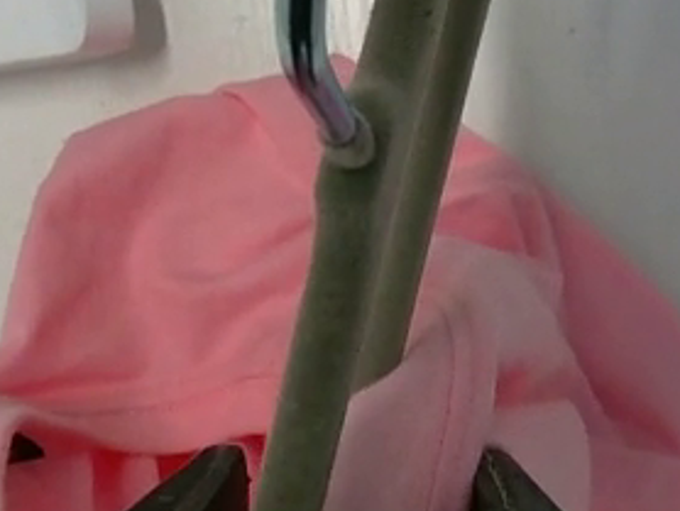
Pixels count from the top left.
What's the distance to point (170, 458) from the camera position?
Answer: 276 mm
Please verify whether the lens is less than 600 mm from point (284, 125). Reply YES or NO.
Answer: YES
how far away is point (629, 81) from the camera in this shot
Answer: 276 mm
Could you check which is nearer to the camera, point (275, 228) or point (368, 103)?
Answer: point (368, 103)
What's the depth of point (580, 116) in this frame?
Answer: 279 mm
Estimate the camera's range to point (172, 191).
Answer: 276 mm
